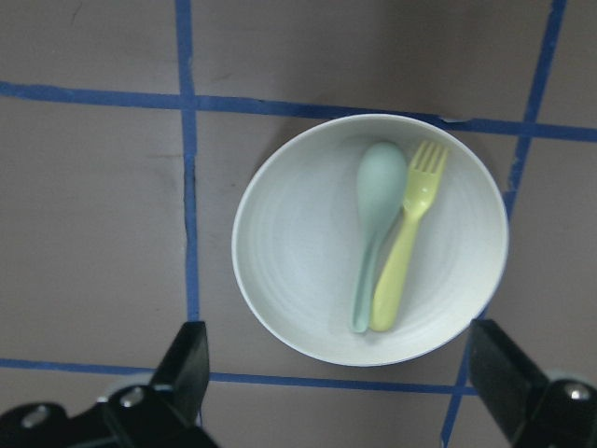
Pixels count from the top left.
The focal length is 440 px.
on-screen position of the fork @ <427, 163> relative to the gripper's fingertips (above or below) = above
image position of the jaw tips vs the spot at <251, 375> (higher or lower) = higher
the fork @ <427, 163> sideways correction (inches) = 3 right
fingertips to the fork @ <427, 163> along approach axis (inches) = 6
